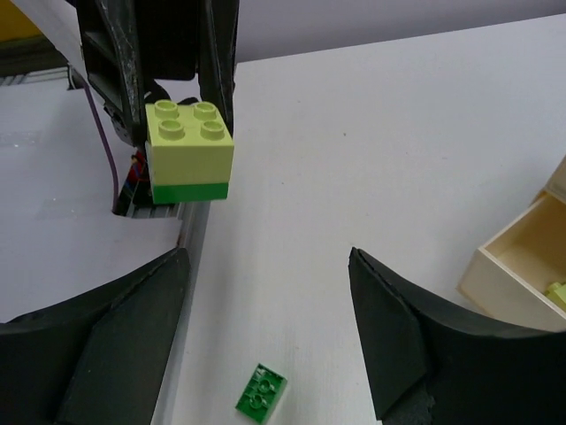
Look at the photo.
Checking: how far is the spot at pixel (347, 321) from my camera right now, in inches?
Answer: 15.3in
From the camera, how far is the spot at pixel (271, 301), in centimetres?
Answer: 41.8cm
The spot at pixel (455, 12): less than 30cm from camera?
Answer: No
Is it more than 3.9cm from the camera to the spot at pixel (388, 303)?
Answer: Yes
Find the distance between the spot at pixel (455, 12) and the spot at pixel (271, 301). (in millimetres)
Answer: 654mm
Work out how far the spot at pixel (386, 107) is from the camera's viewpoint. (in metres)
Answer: 0.573m
